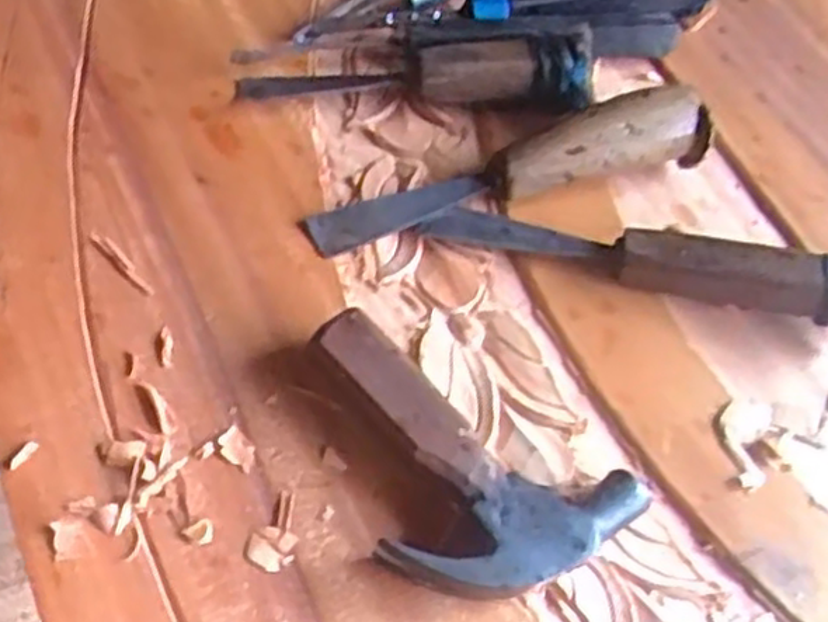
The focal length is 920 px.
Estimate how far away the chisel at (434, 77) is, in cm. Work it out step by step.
Endpoints: (235, 81), (593, 81)
Physical size ≈ 19.0 cm
Size in the image = 593 − 235 = 358 px
Depth = focal length × physical size ÷ size in the image = 920 × 19.0 ÷ 358 = 48.8 cm
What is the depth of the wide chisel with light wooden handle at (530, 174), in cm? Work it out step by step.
Endpoints: (302, 223), (712, 119)
Physical size ≈ 21.3 cm
Size in the image = √((712 − 302)² + (223 − 119)²) = 423 px
Depth = focal length × physical size ÷ size in the image = 920 × 21.3 ÷ 423 = 46.3 cm
